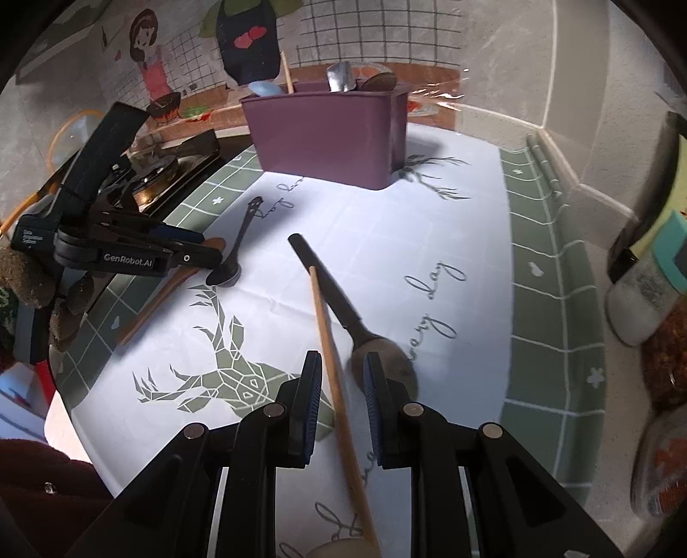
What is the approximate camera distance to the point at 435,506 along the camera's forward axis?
4.1cm

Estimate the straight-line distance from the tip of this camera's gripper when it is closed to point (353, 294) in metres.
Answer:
0.066

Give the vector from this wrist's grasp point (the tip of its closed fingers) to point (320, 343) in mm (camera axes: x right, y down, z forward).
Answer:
(-15, -4, 35)

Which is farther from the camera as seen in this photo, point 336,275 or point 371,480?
point 336,275

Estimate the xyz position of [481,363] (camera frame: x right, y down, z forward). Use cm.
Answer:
(8.6, 4.4, 14.3)

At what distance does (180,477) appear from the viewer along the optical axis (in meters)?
0.046

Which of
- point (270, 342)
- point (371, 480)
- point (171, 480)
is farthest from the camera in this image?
point (270, 342)

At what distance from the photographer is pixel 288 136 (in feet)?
0.829

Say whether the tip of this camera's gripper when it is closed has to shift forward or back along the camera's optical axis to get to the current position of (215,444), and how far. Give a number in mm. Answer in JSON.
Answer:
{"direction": "back", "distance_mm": 63}

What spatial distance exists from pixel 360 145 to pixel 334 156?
3.6 cm

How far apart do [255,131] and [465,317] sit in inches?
11.86

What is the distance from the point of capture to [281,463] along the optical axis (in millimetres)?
65

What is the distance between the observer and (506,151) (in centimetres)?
31.6

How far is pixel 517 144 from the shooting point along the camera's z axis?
0.306 metres

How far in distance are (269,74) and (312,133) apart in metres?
0.330

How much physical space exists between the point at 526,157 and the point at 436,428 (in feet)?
1.352

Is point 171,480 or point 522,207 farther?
point 522,207

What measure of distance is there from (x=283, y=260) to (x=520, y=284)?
0.193 m

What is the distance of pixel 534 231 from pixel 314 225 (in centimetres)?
21.6

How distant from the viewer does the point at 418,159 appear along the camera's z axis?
29.8 cm

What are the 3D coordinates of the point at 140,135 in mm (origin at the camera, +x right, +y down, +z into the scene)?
(-741, -573, 627)

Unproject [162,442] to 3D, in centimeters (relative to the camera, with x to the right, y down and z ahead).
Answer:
(-12.2, 10.2, 12.7)

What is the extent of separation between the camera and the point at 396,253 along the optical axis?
0.671ft

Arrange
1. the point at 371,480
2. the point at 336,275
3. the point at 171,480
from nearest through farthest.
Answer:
the point at 171,480, the point at 371,480, the point at 336,275

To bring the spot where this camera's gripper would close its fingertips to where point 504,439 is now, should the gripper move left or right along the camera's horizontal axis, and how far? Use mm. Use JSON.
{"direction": "right", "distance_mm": 47}

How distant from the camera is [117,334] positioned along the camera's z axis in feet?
0.604

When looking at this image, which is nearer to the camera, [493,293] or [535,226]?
[493,293]
